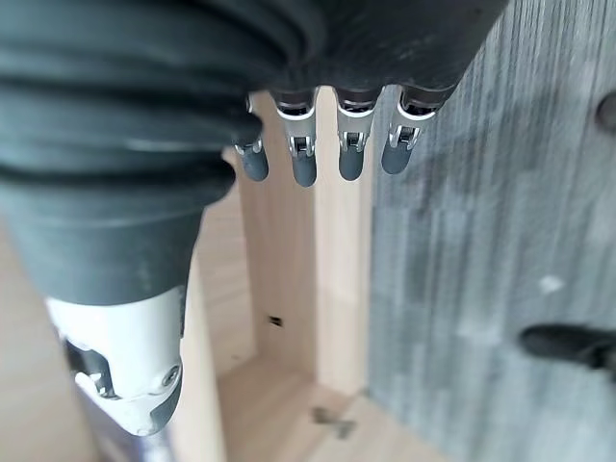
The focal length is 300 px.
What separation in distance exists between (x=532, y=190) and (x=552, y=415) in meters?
0.427

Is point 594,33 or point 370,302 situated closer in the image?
point 594,33

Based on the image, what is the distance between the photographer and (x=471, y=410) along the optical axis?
2.146 ft

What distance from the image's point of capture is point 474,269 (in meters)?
0.585

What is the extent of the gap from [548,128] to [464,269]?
26.9cm

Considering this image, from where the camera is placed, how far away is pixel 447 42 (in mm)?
64

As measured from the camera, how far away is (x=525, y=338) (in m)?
0.561

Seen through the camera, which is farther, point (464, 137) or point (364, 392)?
point (364, 392)

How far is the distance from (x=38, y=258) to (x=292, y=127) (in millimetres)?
121

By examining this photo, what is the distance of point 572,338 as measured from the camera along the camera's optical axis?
501 millimetres

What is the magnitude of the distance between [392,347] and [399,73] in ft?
2.450

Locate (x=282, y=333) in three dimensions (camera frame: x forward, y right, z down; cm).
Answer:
(82.0, -2.7, 24.0)

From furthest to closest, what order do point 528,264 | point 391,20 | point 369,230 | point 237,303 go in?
point 237,303 > point 369,230 > point 528,264 > point 391,20

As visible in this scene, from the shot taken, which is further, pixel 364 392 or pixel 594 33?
pixel 364 392

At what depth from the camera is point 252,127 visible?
0.063m

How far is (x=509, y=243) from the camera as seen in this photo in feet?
1.774

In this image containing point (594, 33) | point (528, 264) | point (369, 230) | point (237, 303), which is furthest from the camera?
point (237, 303)

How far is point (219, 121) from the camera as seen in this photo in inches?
2.02

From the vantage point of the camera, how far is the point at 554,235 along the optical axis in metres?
0.501

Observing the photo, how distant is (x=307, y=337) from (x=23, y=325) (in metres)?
0.569

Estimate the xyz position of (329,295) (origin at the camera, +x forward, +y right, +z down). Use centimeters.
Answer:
(71.6, 8.8, 11.9)

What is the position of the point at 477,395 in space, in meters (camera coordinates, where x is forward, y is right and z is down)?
(0.638, 0.389, 0.316)

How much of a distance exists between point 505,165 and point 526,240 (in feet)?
0.441
